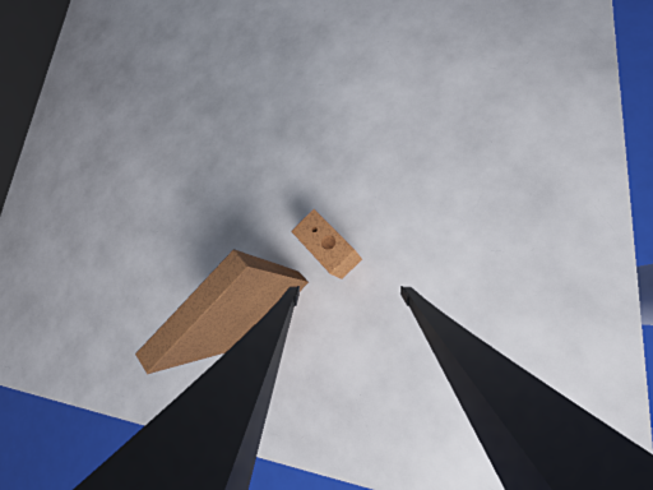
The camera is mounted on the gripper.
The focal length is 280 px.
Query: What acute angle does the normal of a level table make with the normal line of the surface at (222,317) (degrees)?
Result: 90
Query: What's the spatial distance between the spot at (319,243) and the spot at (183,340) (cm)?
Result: 15
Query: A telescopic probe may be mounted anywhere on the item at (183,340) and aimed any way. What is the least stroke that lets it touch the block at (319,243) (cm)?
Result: 3
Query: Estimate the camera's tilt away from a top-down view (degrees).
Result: 18
